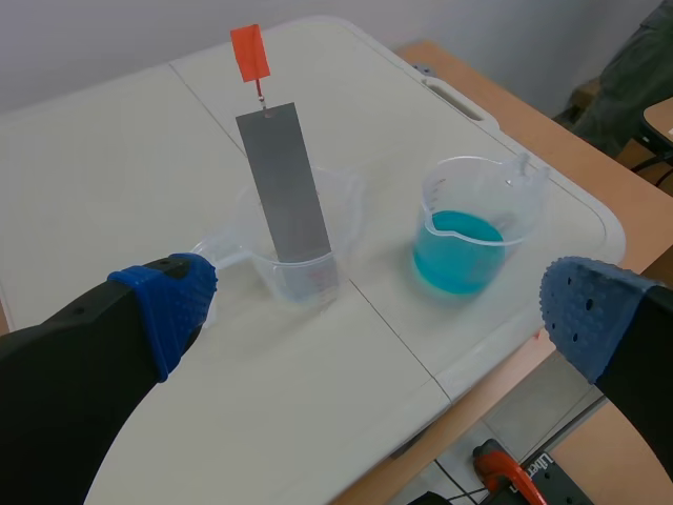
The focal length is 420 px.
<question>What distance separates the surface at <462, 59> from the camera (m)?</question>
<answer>1.096 meters</answer>
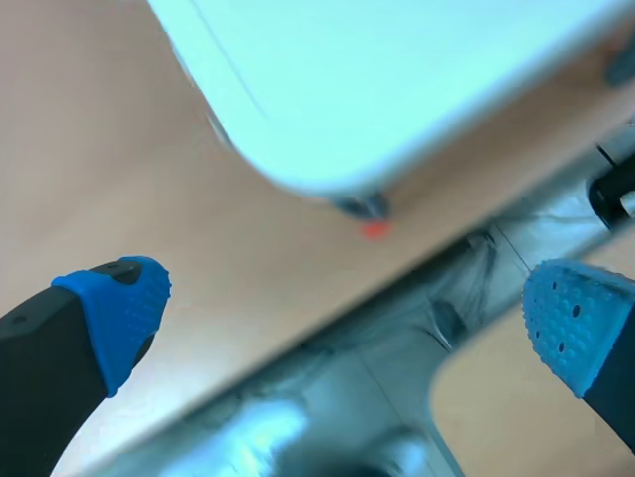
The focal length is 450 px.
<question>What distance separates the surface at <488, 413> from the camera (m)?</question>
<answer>0.380 meters</answer>
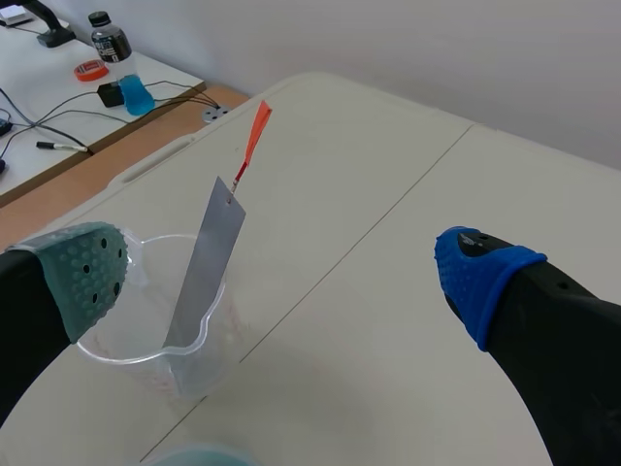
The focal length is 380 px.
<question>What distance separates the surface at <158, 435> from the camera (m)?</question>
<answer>0.258 meters</answer>
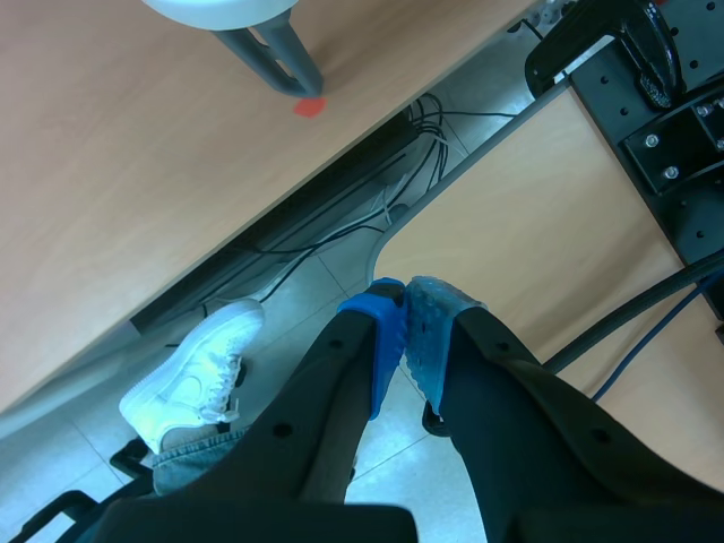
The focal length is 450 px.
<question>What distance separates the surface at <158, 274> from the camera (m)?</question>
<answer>0.442 meters</answer>
